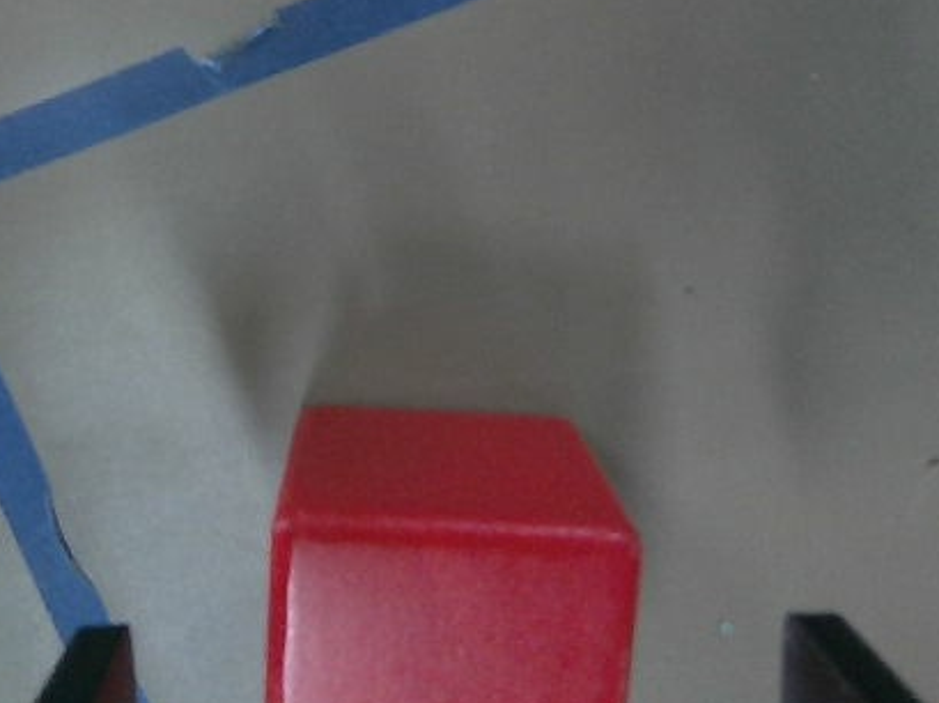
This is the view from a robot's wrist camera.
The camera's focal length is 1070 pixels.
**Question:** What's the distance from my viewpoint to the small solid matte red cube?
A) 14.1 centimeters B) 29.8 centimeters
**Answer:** A

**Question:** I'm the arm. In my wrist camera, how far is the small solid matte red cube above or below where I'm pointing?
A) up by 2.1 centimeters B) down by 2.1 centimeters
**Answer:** A

